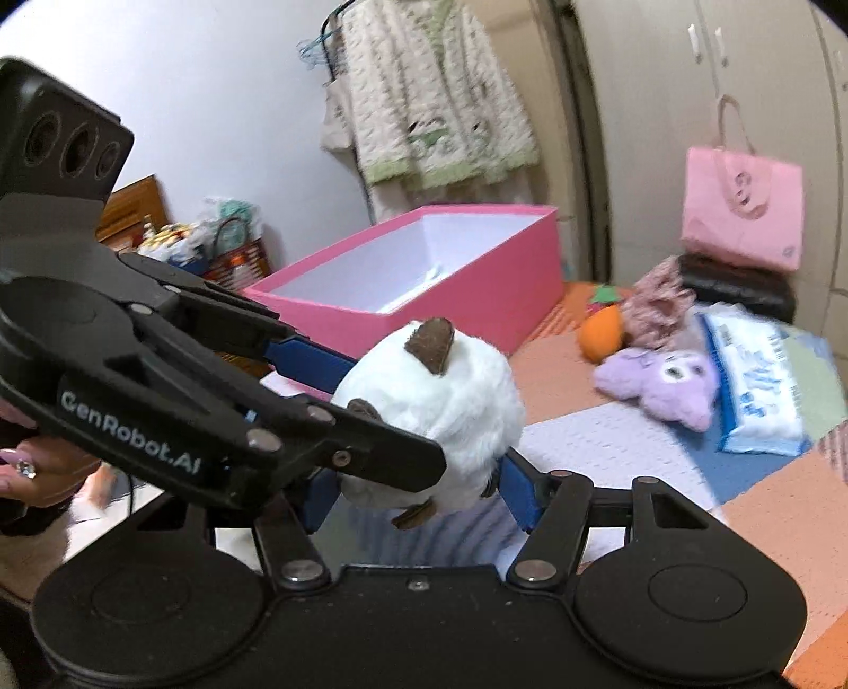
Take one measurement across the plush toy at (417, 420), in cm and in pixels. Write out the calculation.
Actual span ≈ 5.8 cm
Edges: (348, 372), (492, 472)
Apparent span = √((492 − 348)² + (472 − 372)²) = 175 px
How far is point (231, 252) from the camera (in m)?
1.207
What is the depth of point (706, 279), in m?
0.711
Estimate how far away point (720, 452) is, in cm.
20.4
